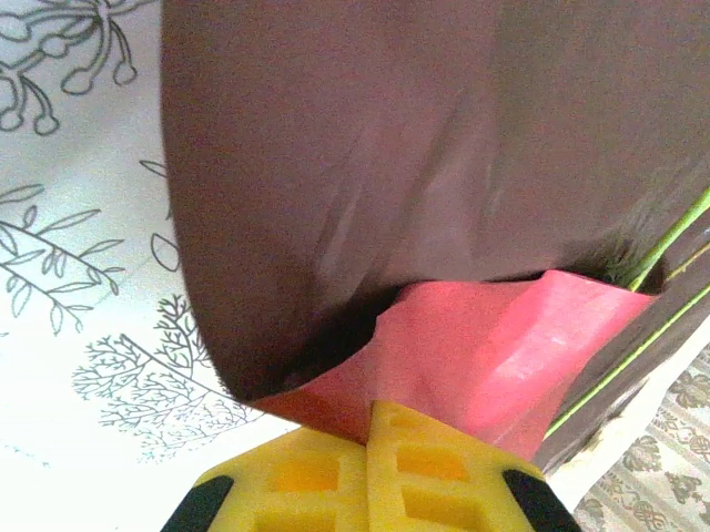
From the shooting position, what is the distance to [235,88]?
77 mm

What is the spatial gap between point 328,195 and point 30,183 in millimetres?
56

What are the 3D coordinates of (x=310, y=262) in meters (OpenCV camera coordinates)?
(-0.012, -0.001, 0.108)

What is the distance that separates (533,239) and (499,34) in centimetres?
8.7

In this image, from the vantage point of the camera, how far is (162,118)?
0.072m

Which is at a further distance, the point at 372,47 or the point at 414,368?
the point at 414,368

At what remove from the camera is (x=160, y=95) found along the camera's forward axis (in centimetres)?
7.0

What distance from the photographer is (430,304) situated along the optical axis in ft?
0.471

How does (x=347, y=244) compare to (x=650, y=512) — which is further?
(x=650, y=512)

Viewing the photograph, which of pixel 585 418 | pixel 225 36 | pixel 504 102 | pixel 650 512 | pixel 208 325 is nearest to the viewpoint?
pixel 225 36

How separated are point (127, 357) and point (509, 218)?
125 mm

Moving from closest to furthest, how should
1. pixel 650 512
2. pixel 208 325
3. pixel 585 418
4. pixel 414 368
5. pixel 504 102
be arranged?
pixel 208 325, pixel 504 102, pixel 414 368, pixel 585 418, pixel 650 512

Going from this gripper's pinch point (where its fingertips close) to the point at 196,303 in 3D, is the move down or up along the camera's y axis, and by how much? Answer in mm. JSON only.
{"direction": "up", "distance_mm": 26}

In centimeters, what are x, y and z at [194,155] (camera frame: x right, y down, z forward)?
(-3.0, -2.0, 7.9)

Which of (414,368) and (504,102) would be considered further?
(414,368)

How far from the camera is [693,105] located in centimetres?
19.8

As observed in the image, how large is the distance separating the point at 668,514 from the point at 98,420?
86.2 cm

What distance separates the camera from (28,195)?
67mm

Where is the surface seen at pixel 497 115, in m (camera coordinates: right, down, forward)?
(0.039, -0.043, 0.122)

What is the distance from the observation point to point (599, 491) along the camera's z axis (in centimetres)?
71.9

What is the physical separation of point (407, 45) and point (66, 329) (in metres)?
0.090

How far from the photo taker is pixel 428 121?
0.354 feet

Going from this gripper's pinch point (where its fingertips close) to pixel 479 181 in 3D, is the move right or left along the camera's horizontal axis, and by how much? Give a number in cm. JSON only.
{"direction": "right", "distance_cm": 3.5}

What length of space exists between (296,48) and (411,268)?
0.073m

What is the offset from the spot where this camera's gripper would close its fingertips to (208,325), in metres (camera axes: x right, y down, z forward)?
(-0.037, -0.021, 0.006)

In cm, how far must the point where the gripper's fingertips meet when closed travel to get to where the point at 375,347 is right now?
3.0

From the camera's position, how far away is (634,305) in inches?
8.70
